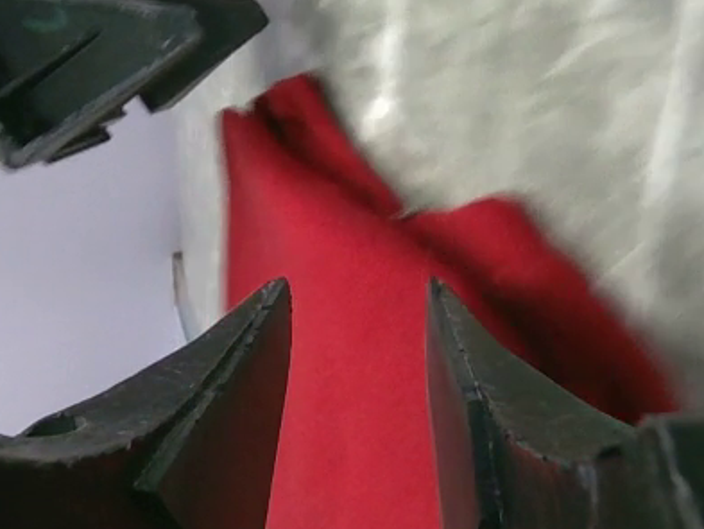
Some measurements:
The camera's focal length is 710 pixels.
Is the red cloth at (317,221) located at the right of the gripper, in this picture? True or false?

false

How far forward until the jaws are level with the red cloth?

6.5 cm

